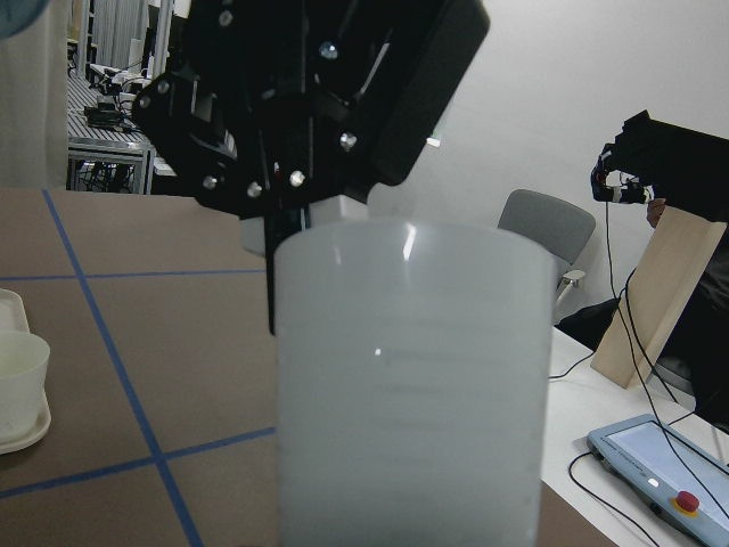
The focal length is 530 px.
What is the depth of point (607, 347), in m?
1.190
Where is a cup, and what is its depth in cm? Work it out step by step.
Location: (24, 350)
Edge pixels: (25, 332), (25, 434)
Span in the image = 434 - 332 = 102 px
True span ≈ 9.8 cm
Depth = focal length × true span / span in the image = 530 × 9.8 / 102 = 50.9 cm
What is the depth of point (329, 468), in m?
0.117
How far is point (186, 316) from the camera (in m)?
0.778
